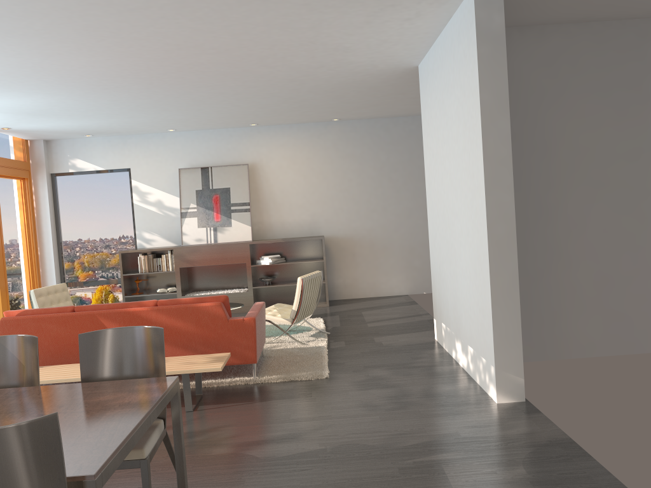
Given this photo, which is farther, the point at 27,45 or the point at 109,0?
the point at 27,45

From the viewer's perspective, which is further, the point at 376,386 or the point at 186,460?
the point at 376,386

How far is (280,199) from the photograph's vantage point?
994 centimetres

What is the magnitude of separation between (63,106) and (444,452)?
20.7 feet

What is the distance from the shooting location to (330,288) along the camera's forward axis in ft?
32.9

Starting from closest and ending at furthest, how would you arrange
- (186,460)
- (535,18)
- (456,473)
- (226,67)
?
1. (456,473)
2. (186,460)
3. (535,18)
4. (226,67)

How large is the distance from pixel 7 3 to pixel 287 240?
5.84 metres

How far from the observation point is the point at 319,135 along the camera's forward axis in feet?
32.5

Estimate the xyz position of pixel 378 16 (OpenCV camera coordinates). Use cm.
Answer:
(44, -185, 468)

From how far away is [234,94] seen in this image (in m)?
7.22

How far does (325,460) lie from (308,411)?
910 mm

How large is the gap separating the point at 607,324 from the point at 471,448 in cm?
257

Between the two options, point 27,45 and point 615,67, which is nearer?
point 27,45

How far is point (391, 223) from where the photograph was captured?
9984mm

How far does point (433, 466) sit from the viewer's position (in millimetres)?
3349

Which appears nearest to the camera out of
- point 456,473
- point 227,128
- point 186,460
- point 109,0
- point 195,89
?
point 456,473

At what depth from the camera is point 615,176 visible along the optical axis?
530 centimetres

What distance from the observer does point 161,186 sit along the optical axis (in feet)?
32.5

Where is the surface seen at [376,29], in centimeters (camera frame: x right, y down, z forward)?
(46, -187, 503)

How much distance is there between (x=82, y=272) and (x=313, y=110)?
5.04m

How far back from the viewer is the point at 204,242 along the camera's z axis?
31.4 ft

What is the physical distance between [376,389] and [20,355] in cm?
279

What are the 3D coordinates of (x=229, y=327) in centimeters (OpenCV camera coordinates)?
(-88, 81, 517)
